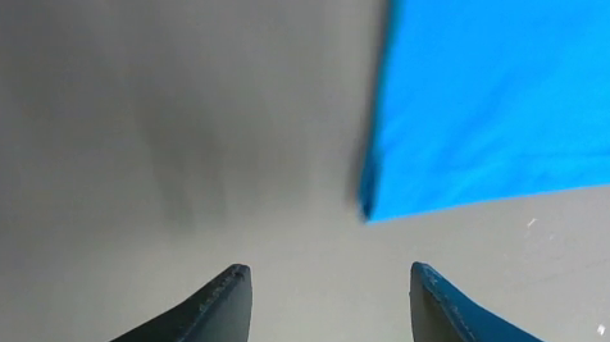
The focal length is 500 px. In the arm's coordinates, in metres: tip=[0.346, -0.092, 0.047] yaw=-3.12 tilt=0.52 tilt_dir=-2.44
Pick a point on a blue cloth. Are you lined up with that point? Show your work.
Blue cloth: at (556, 59)
Where the gripper would land: (290, 219)
Offset right in the image: about 0.103 m
Offset up in the image: about 0.046 m
Image right, in the arm's axes = (cos(yaw), sin(yaw)) = (cos(-3.12), sin(-3.12)) = (-1.000, -0.022)
Image up, in the arm's axes = (-sin(yaw), cos(yaw)) = (0.022, -1.000)
Move = offset right * image right + offset up * image up = 0.103 * (-1.000, -0.022) + 0.046 * (0.022, -1.000) = (-0.102, -0.048) m
New position = tip + move = (0.346, -0.092) + (-0.102, -0.048) = (0.244, -0.140) m
Distance to move = sqrt((-0.102)^2 + (-0.048)^2) = 0.113 m
Lined up (within 0.02 m)? 0.113 >= 0.02, so no
